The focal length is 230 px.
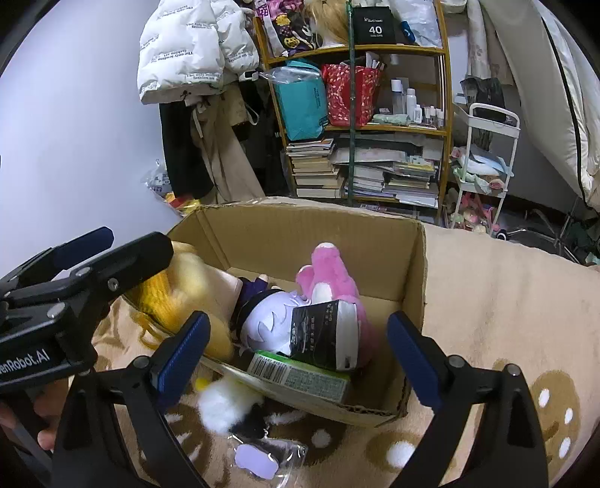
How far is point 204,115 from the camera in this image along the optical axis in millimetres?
765

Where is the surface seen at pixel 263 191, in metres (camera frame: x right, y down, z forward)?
(-0.174, -0.284, 1.112)

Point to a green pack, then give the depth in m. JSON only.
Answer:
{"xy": [300, 375], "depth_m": 0.137}

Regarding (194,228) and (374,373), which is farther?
(194,228)

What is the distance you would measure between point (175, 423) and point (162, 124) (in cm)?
101.3

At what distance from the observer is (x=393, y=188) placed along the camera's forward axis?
91.8 centimetres

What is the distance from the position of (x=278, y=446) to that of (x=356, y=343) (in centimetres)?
12.6

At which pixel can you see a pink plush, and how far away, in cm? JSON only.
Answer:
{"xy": [330, 274], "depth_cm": 19.9}

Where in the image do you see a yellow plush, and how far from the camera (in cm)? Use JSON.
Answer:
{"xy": [176, 297], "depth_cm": 13.2}

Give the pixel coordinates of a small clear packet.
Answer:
(263, 456)

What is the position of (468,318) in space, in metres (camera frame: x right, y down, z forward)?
(0.194, 0.080, 0.204)

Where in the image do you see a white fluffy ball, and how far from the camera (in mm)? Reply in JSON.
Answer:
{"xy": [221, 405], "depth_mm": 149}

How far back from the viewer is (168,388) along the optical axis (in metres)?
0.061

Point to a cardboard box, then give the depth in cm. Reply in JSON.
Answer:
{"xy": [300, 233], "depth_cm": 22.2}

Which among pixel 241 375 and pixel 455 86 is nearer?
pixel 241 375

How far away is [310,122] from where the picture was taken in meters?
0.793

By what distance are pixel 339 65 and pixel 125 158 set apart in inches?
39.26

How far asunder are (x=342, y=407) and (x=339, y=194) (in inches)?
38.62

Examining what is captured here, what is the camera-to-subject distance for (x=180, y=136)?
76.7 centimetres

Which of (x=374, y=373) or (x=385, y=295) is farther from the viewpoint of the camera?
(x=385, y=295)

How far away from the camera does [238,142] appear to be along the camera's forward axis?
35.03 inches

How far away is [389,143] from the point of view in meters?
0.833

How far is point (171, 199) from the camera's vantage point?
0.945m
